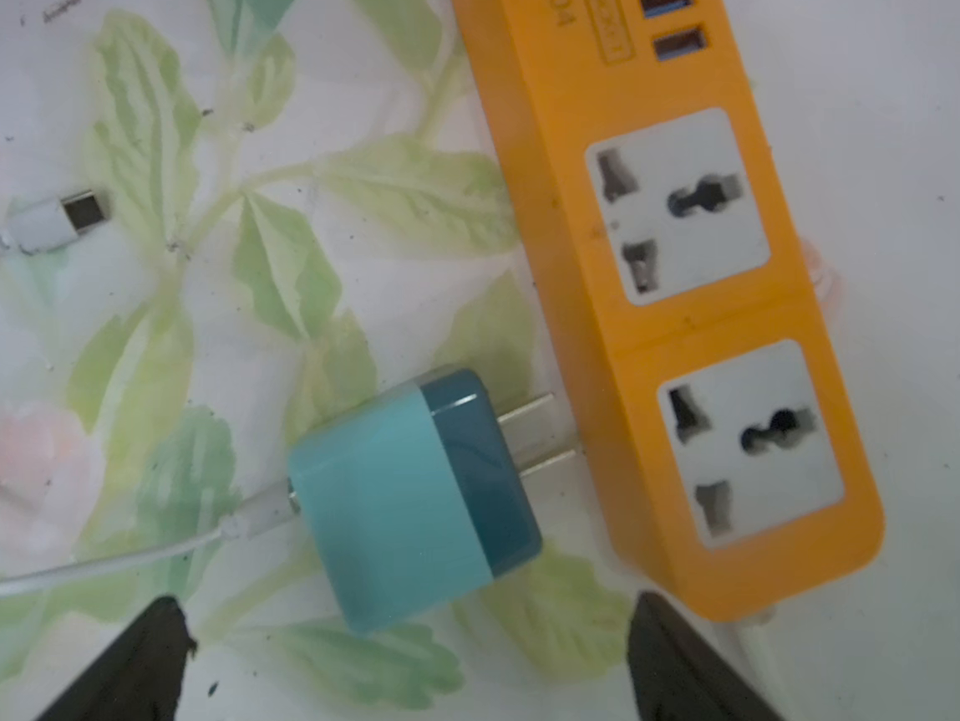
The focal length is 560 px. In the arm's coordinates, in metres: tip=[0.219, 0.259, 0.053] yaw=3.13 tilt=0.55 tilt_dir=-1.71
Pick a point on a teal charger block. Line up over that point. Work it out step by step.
Teal charger block: pixel (406, 478)
Going straight down, the gripper lands at: (402, 571)
Error right in the image ~ 0.001 m
Error up in the image ~ 0.018 m
Image right, in the arm's axes = (cos(yaw), sin(yaw)) = (cos(3.13), sin(3.13)) = (-1.000, 0.012)
Image up, in the arm's axes = (-sin(yaw), cos(yaw)) = (-0.012, -1.000)
Move = error right * image right + error up * image up = 0.001 * (-1.000, 0.012) + 0.018 * (-0.012, -1.000) = (-0.001, -0.018) m
Goal = tip + move = (0.219, 0.259) + (-0.001, -0.018) = (0.218, 0.241) m
Length of the move = sqrt((-0.001)**2 + (-0.018)**2) = 0.018 m
Lined up already (within 0.02 m)? 0.018 < 0.02, so yes
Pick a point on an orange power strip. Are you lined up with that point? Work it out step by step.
Orange power strip: pixel (734, 486)
Going straight down, the gripper lands at: (402, 571)
Error right in the image ~ 0.067 m
Error up in the image ~ 0.017 m
Image right, in the arm's axes = (cos(yaw), sin(yaw)) = (cos(3.13), sin(3.13)) = (-1.000, 0.012)
Image up, in the arm's axes = (-sin(yaw), cos(yaw)) = (-0.012, -1.000)
Move = error right * image right + error up * image up = 0.067 * (-1.000, 0.012) + 0.017 * (-0.012, -1.000) = (-0.067, -0.016) m
Goal = tip + move = (0.219, 0.259) + (-0.067, -0.016) = (0.152, 0.243) m
Length of the move = sqrt((-0.067)**2 + (-0.016)**2) = 0.069 m
Lined up (within 0.02 m)? 0.069 >= 0.02, so no
